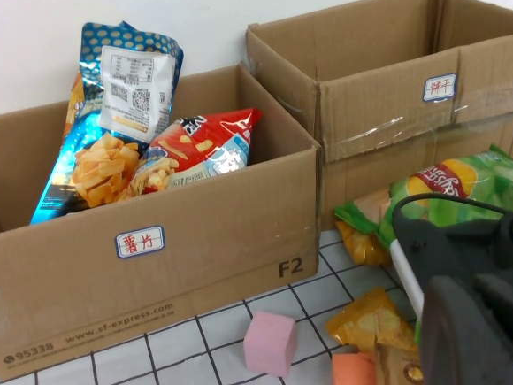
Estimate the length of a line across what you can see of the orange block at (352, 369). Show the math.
Actual size: about 3.2 cm
Opposite edges: (333, 369), (375, 369)
Size in the image = 375 - 333 = 42 px
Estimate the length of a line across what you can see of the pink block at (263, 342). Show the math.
Actual size: about 4.5 cm
Opposite edges: (244, 338), (295, 349)
Size in the image = sqrt((295 - 244)^2 + (349 - 338)^2) = 52 px
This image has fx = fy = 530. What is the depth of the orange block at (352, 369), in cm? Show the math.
Depth = focal length * actual size / size in the image = 530 * 3.2 / 42 = 40.4 cm
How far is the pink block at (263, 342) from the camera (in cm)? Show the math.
Depth = focal length * actual size / size in the image = 530 * 4.5 / 52 = 45.9 cm
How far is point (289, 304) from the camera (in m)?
0.514
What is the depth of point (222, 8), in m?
0.606
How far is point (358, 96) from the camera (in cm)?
49.5
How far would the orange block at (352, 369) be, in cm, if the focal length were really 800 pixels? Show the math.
Depth = focal length * actual size / size in the image = 800 * 3.2 / 42 = 61.0 cm
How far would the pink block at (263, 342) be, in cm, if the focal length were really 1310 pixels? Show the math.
Depth = focal length * actual size / size in the image = 1310 * 4.5 / 52 = 113.4 cm
